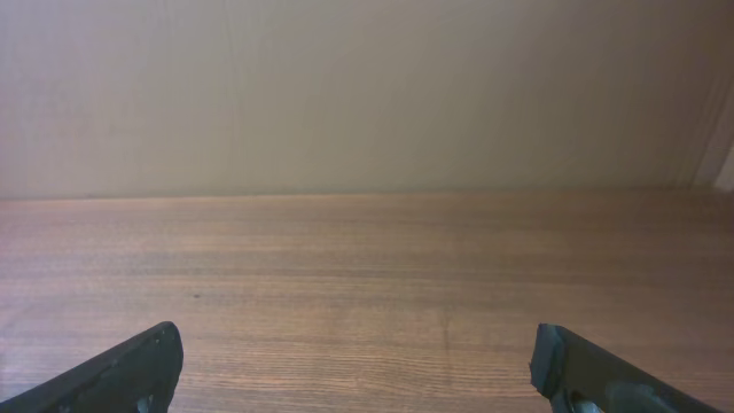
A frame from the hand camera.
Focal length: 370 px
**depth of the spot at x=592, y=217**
52.4 cm

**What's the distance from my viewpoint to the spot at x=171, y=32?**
55.0 cm

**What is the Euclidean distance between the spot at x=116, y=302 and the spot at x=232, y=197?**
27.4 cm

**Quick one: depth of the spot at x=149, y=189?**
67.5 cm

